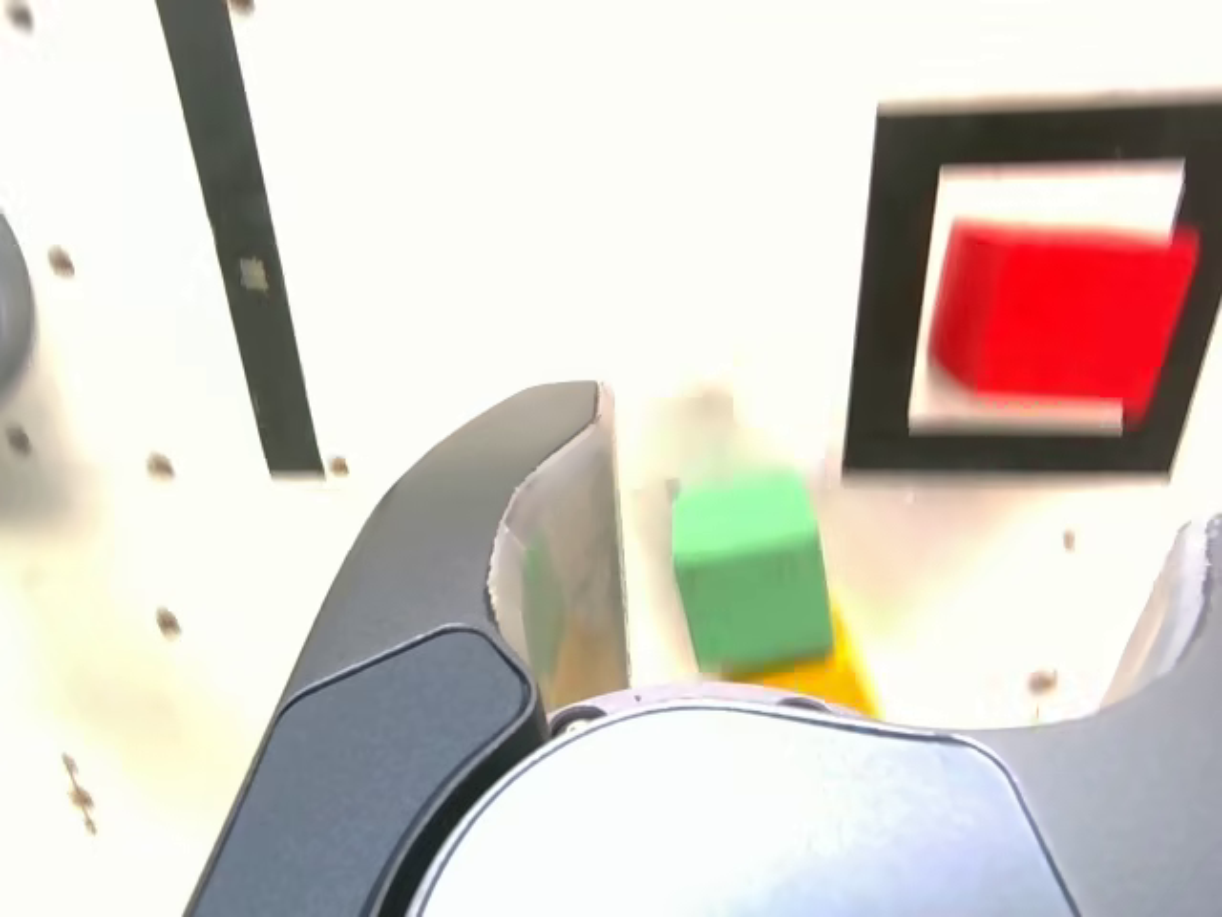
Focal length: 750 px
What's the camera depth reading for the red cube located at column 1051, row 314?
17.2 centimetres
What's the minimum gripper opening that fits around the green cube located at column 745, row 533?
4.0 centimetres
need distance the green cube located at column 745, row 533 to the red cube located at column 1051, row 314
9.0 centimetres
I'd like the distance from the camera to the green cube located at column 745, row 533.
20.2 centimetres
